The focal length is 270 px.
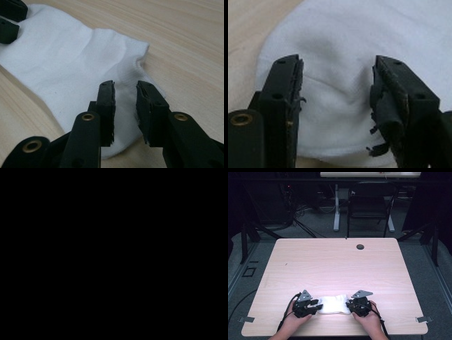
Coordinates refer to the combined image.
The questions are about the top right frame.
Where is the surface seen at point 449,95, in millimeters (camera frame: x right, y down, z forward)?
(43, 4, 112)

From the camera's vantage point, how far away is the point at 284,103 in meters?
0.069

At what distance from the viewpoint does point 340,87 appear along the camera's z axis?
0.098 m

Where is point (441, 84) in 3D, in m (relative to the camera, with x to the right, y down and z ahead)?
(0.041, 0.000, 0.114)

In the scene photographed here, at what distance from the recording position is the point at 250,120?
2.59 inches

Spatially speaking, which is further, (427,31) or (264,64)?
(427,31)

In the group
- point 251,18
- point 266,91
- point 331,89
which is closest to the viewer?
point 266,91

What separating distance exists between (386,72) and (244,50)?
2.60 inches

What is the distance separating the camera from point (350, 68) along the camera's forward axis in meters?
0.101

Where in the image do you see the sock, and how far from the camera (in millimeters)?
[423,4], 141 millimeters

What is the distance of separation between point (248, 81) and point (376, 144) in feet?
0.191

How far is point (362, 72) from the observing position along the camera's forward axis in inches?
3.99

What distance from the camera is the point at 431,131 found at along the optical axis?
2.87 inches

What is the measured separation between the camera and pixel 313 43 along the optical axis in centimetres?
10.3

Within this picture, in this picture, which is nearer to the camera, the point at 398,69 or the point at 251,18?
the point at 398,69

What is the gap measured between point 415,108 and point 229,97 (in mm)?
73

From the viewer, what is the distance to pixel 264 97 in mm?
70
